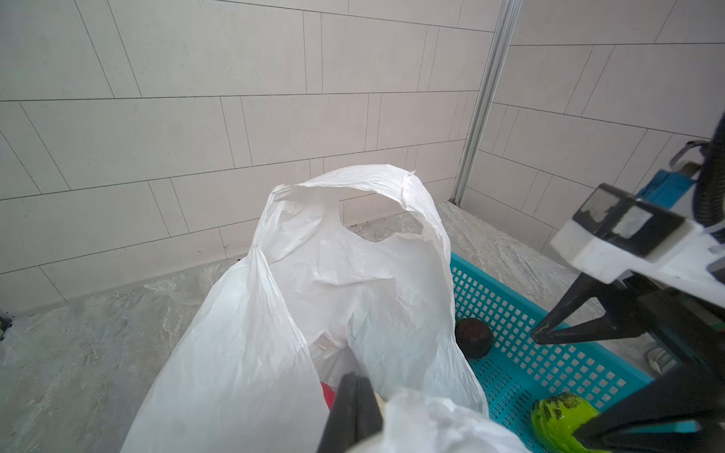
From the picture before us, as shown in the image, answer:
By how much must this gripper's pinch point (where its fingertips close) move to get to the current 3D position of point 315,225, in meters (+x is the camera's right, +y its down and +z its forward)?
(-0.037, -0.064, 0.172)

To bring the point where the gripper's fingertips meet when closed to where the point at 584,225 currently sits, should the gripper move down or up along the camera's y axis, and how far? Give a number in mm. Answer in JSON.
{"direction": "up", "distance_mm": 59}

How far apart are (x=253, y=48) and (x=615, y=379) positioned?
72.0 centimetres

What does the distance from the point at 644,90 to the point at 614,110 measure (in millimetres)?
48

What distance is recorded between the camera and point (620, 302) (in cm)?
22.3

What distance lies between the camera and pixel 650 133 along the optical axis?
0.517 meters

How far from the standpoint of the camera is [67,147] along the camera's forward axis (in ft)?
1.368

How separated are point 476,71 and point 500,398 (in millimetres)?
779

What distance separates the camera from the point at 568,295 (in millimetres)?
242

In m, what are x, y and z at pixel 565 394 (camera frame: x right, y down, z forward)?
(0.276, 0.186, 0.325)

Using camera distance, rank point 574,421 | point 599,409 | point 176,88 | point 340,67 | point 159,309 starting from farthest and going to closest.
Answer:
1. point 340,67
2. point 159,309
3. point 176,88
4. point 599,409
5. point 574,421

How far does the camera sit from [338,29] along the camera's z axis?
20.35 inches

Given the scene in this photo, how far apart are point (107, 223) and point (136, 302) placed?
0.505 ft

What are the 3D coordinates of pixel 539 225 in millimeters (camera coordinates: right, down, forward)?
(553, -37, 746)

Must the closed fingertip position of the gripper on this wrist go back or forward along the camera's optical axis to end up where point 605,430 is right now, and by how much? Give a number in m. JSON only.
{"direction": "forward", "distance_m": 0.075}

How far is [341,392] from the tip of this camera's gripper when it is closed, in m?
0.014

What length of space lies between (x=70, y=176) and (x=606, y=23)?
107.2 cm

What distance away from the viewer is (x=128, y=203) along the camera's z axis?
49.2 centimetres

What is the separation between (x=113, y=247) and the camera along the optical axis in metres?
0.514

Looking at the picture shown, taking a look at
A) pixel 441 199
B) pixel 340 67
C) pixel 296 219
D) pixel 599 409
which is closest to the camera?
pixel 296 219

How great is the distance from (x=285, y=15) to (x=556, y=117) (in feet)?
2.226

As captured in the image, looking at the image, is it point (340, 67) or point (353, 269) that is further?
point (340, 67)

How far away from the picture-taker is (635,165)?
546 mm

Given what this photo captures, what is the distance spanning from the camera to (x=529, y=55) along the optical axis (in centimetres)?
66.3

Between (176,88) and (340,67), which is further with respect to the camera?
(340,67)

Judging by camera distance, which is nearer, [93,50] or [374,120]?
[93,50]

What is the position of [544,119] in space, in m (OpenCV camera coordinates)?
(0.512, -0.296, 0.670)
